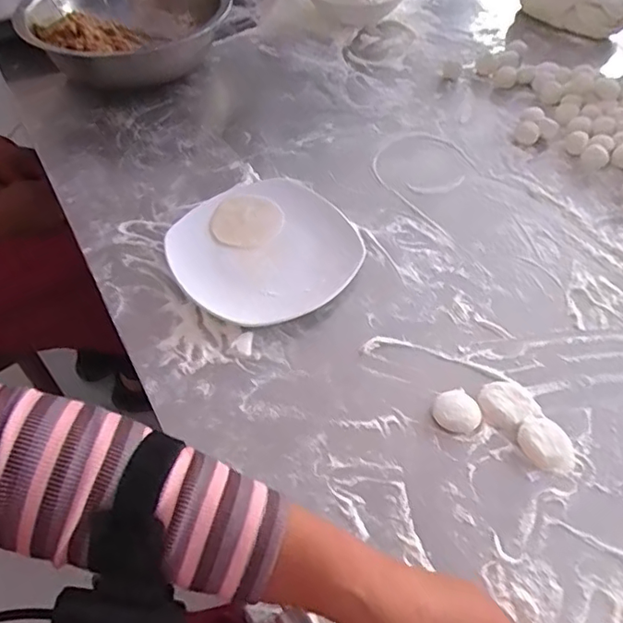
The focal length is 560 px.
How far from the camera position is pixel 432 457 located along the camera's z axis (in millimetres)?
442

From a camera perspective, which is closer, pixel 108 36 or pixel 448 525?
pixel 448 525

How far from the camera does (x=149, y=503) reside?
289 millimetres

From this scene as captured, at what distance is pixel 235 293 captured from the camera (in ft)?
1.732

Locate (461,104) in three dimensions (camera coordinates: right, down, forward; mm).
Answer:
(197, -271, 738)

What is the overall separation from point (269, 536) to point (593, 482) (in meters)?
0.277

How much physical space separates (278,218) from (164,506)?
0.365 meters

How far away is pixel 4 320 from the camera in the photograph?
0.696 metres

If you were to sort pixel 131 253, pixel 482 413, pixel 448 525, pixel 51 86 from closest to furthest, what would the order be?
pixel 448 525
pixel 482 413
pixel 131 253
pixel 51 86

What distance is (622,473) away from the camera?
437 mm

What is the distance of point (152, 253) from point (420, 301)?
276mm

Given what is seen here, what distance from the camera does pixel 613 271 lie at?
1.849 feet

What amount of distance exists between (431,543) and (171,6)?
79.8 cm

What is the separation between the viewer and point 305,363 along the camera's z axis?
0.497 meters

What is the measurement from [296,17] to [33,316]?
0.598 m

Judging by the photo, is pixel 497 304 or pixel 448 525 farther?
pixel 497 304

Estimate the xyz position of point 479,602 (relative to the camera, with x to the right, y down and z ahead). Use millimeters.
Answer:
(90, 157, 306)

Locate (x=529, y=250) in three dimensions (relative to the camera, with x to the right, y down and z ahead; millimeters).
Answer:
(223, -63, 581)

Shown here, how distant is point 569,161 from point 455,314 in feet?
0.913

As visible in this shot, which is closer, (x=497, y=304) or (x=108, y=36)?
(x=497, y=304)

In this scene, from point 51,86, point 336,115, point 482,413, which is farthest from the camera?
point 51,86

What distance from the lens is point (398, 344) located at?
50.9cm

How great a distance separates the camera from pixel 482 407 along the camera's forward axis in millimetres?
464
